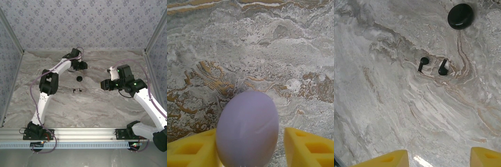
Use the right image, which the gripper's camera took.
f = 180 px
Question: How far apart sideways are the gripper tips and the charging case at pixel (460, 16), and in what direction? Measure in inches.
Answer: 1.7 in right

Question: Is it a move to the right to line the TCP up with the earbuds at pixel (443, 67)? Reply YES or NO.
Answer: YES

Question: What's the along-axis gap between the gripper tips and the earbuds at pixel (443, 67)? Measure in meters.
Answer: 0.257 m

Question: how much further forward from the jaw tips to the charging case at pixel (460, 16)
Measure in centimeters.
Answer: 28.4 cm

